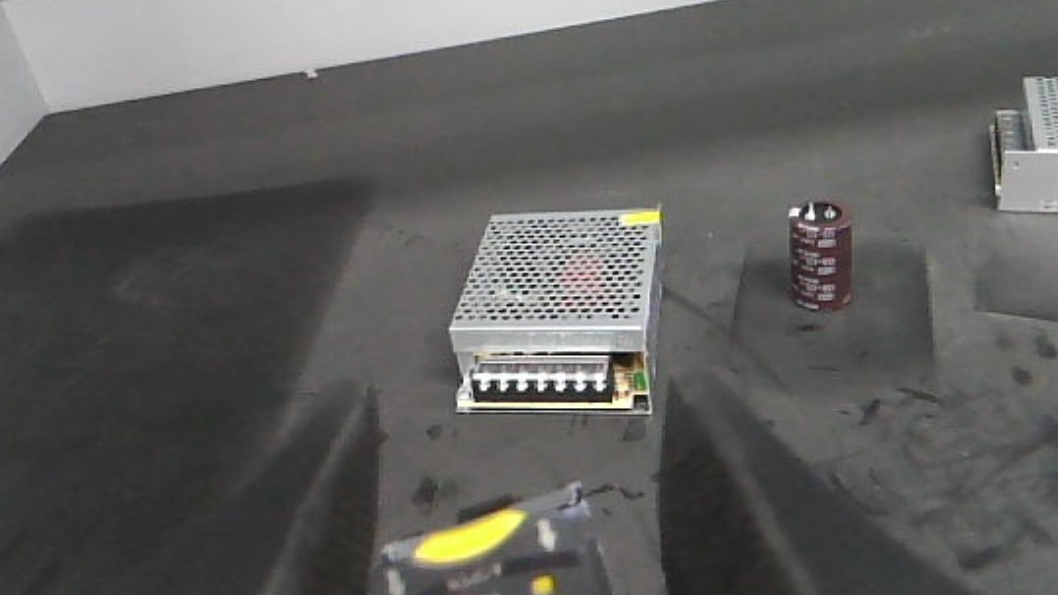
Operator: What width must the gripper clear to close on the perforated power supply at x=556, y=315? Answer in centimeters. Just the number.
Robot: 9.9
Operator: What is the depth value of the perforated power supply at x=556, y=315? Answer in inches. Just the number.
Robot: 18.5
